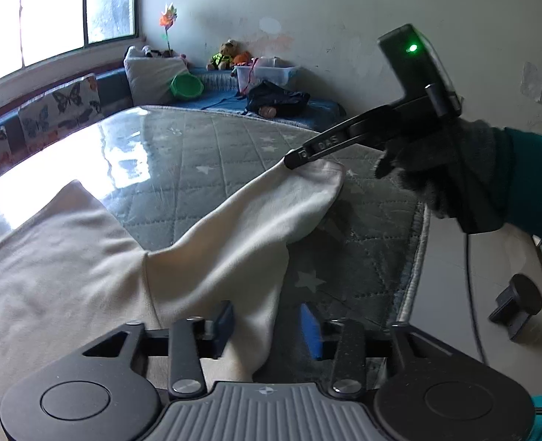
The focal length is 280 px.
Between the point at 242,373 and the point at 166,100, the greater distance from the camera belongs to the point at 166,100.
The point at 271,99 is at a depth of 1512 mm.
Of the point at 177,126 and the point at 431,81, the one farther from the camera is the point at 177,126.
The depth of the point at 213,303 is 168 mm.
